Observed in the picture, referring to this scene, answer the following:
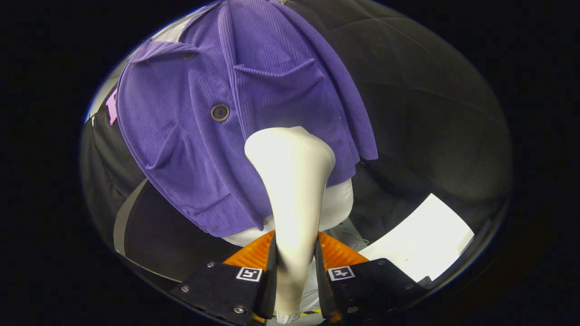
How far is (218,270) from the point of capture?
5.6 centimetres

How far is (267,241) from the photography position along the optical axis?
11.1 cm

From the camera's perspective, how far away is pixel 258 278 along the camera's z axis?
56 mm
